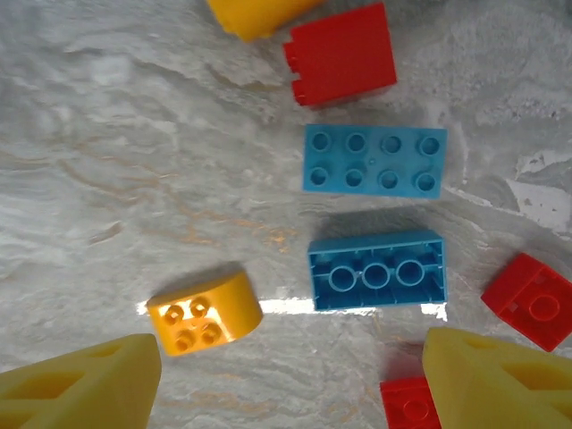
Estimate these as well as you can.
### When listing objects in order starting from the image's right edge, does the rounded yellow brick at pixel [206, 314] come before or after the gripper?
after

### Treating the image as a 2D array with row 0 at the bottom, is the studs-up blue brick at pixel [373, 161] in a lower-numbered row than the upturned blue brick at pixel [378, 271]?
no

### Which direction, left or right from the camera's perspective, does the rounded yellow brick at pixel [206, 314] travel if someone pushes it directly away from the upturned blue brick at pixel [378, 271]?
left

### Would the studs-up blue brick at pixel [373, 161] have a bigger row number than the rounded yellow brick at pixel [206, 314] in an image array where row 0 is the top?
no

